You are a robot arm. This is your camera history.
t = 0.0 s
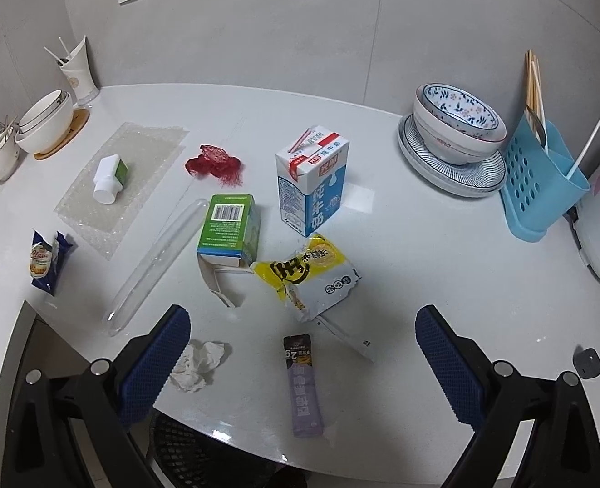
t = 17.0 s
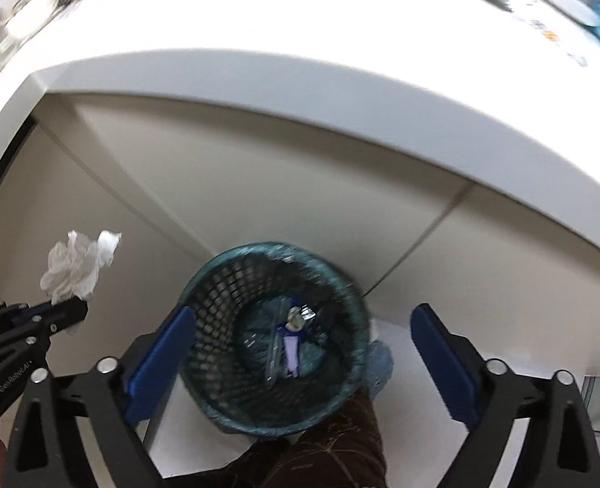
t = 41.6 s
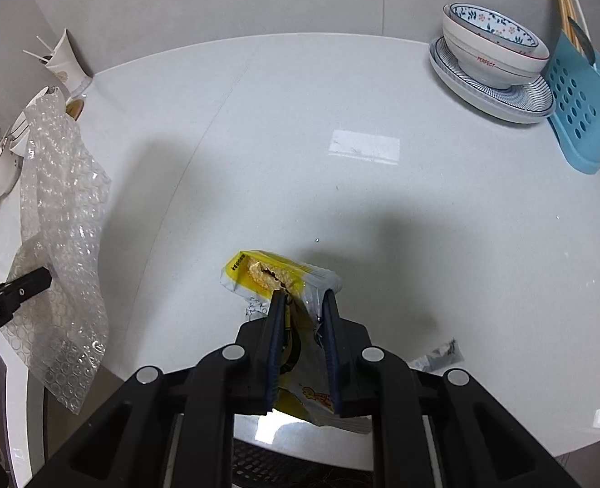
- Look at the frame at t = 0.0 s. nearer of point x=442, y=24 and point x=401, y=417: point x=401, y=417
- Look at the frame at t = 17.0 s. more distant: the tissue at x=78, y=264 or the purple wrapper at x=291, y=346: the purple wrapper
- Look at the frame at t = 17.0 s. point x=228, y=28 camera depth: 9.7 centimetres
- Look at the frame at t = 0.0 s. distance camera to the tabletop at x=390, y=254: 31.8 centimetres
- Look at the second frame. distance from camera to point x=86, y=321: 38.5 centimetres
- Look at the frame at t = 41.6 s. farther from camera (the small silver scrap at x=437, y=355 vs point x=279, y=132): point x=279, y=132
